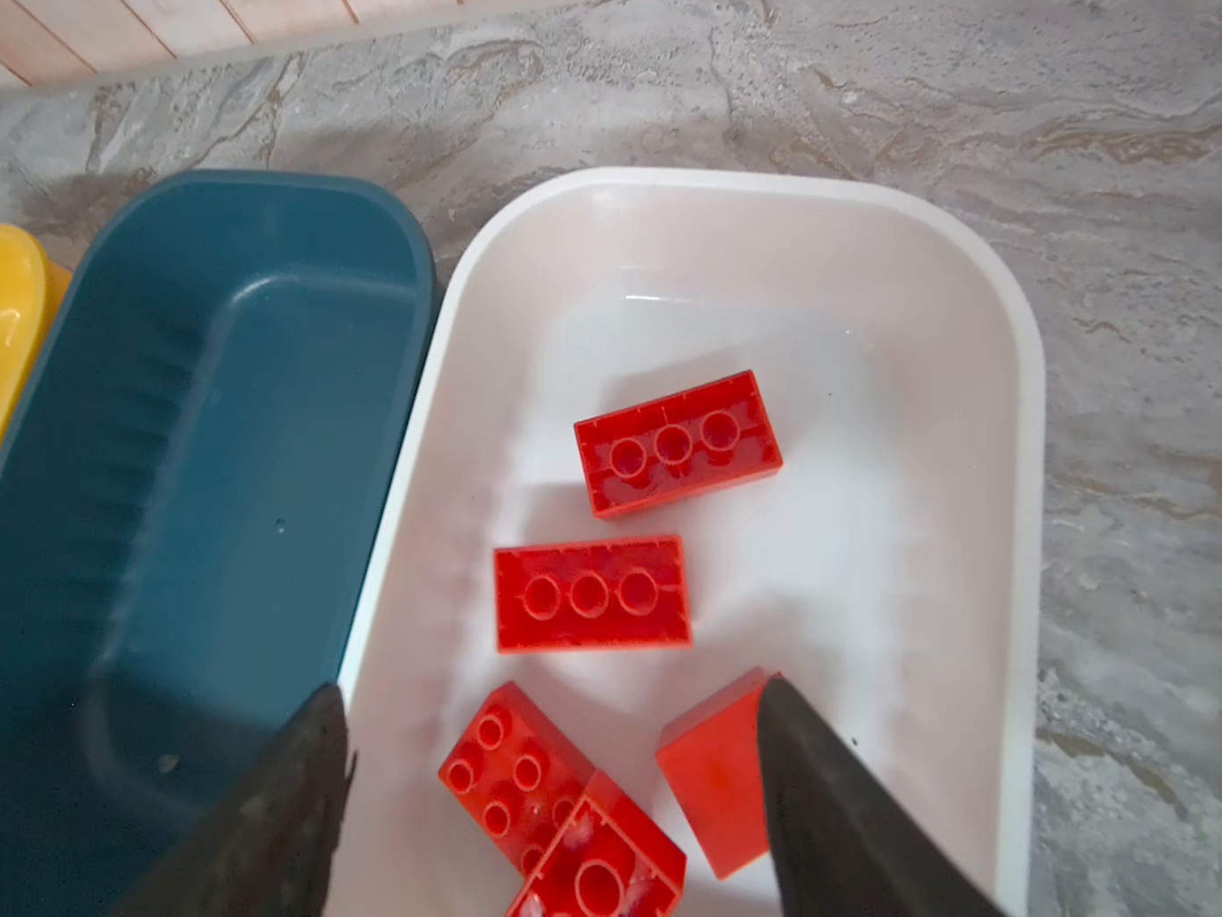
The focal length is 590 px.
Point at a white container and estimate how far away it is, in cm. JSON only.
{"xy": [635, 283], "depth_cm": 23.2}
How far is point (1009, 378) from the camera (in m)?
0.15
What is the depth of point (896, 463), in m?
0.20
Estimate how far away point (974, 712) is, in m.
0.14
